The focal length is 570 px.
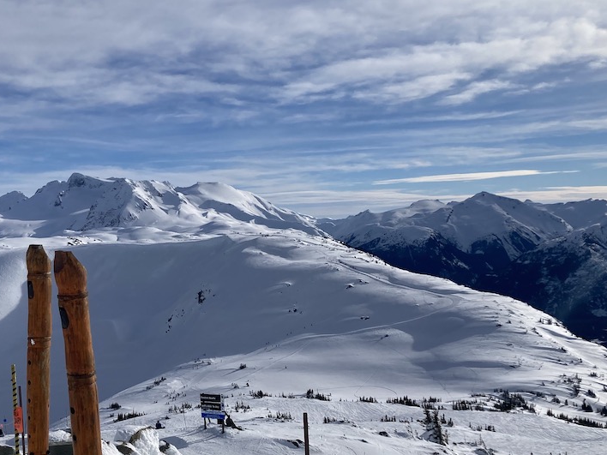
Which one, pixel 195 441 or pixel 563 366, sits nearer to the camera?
pixel 195 441

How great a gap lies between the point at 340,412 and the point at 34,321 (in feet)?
78.8

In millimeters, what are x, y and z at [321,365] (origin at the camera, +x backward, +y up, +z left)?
(-44728, -10984, -1379)

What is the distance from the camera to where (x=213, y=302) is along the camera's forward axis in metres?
69.4

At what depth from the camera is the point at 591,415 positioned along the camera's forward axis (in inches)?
1320

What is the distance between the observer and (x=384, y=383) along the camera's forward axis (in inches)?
1595

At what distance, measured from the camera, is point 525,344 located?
48.2 metres

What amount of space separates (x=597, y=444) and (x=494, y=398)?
1036cm

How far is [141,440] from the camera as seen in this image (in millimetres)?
16808

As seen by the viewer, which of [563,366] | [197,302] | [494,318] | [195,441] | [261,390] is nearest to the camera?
[195,441]

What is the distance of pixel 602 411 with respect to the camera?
1347 inches

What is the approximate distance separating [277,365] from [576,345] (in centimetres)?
2849

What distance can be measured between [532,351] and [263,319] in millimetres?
27161

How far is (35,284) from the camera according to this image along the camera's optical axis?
8.17 m

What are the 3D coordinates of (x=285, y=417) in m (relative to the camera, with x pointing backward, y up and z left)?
(-26.53, -9.05, 0.85)

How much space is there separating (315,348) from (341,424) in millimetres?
23914

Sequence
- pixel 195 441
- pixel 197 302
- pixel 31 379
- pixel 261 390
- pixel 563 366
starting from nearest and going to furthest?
pixel 31 379 < pixel 195 441 < pixel 261 390 < pixel 563 366 < pixel 197 302

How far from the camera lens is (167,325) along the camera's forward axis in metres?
67.9

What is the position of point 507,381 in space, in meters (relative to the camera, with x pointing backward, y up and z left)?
(-39.37, -10.51, -13.61)

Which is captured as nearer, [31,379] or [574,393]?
[31,379]

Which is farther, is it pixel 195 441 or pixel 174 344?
pixel 174 344

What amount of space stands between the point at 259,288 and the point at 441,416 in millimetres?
42886

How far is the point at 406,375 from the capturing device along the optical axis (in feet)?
139
